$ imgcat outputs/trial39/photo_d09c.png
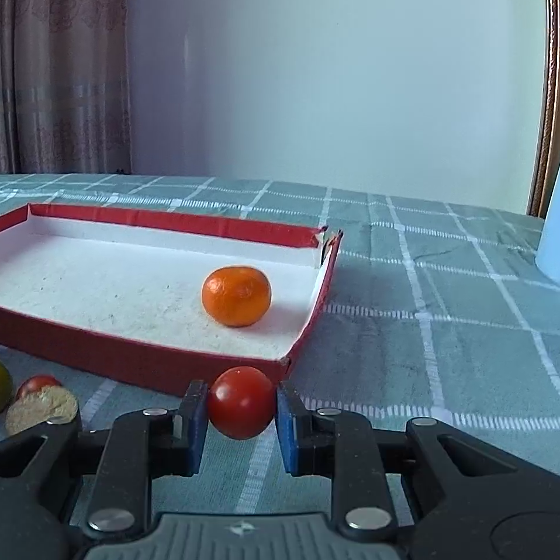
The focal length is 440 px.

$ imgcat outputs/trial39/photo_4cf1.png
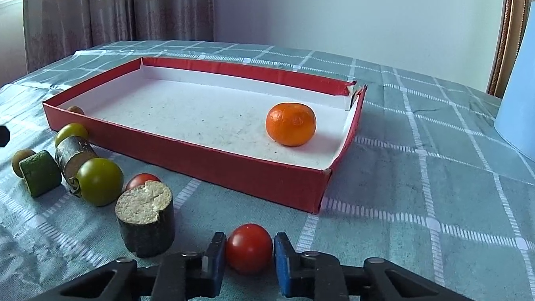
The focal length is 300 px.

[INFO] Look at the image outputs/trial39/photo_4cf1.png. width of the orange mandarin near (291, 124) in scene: 4.5 cm
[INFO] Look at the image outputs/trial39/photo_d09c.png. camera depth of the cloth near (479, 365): 24.6 cm
